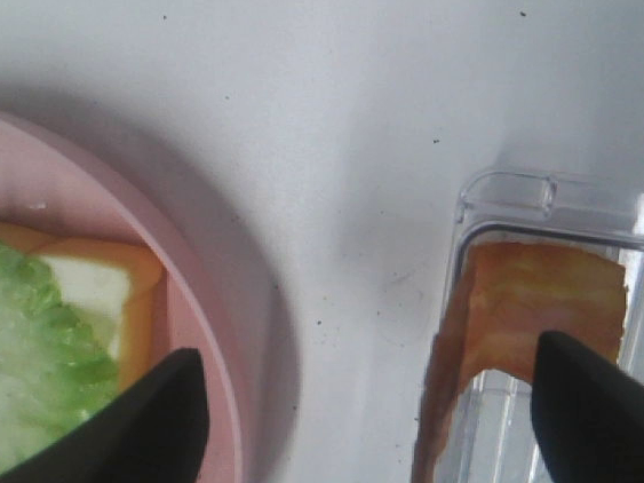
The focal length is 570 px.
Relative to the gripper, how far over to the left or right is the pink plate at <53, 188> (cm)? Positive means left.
10.2

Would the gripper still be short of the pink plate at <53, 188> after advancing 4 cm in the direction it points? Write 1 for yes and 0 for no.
1

